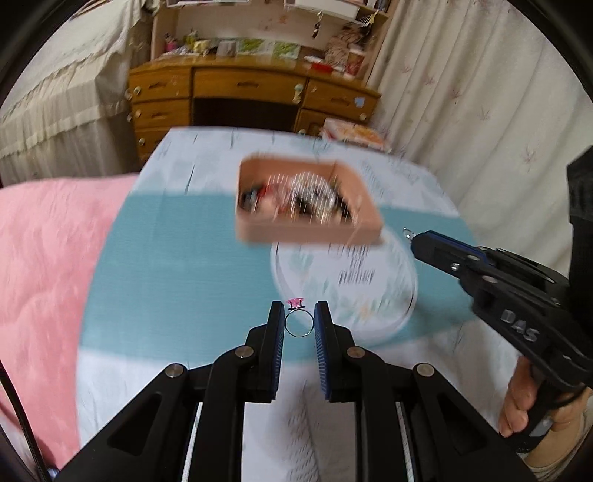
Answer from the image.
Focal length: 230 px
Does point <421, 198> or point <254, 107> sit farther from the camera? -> Point <254, 107>.
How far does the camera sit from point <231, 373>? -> 6.4cm.
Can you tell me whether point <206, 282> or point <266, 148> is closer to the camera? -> Point <206, 282>.
